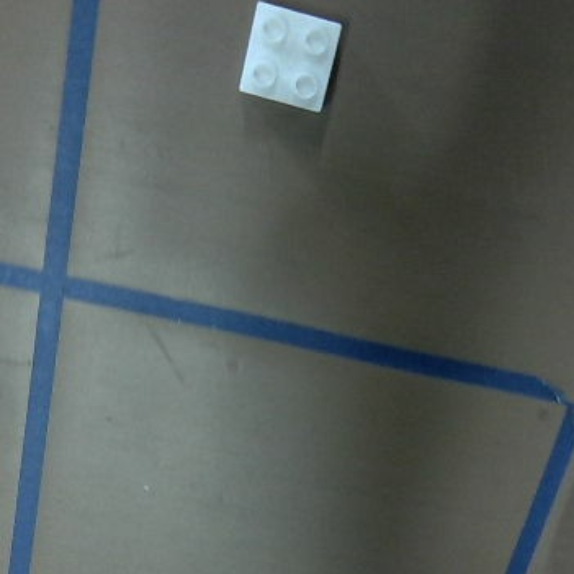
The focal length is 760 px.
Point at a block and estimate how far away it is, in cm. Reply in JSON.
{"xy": [293, 44], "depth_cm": 28.0}
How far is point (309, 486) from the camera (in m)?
0.363
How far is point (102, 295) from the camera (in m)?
0.332
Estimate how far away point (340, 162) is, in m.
0.313
